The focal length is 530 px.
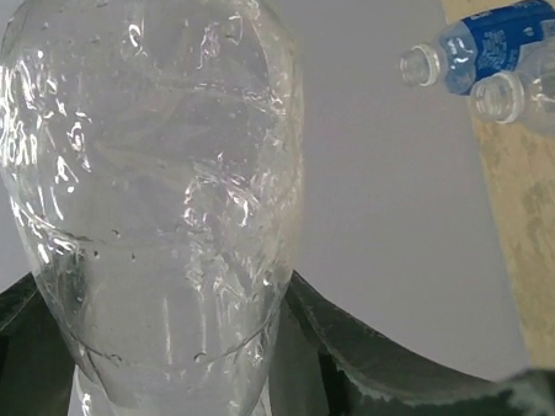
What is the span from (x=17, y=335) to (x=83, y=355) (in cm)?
1.6

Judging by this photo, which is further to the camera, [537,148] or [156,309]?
[537,148]

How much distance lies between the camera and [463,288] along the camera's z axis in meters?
0.750

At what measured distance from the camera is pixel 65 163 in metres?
0.077

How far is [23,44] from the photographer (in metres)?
0.076

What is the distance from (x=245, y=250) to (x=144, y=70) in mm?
36

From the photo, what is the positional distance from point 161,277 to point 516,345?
2.475ft

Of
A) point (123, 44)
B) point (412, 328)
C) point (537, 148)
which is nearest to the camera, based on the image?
point (123, 44)

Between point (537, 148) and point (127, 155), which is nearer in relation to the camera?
point (127, 155)

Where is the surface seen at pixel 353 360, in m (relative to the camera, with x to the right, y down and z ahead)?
(0.011, 0.022, 0.081)

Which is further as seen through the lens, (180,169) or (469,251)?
(469,251)

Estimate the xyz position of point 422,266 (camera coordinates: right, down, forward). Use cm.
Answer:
(18.9, 7.6, 74.8)

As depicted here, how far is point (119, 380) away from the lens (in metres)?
0.099

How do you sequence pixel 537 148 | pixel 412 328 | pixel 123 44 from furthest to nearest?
pixel 412 328
pixel 537 148
pixel 123 44

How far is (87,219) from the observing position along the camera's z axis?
0.265ft

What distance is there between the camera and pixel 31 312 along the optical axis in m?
0.098

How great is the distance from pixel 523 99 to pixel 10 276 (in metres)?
0.589

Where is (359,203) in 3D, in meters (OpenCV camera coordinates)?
(0.108, -0.007, 0.747)

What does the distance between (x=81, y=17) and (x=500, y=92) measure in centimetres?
30.7

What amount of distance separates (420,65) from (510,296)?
1.478 ft

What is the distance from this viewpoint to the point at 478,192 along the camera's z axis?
2.492 feet

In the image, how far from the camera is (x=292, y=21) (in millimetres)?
757

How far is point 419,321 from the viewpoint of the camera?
0.742 metres
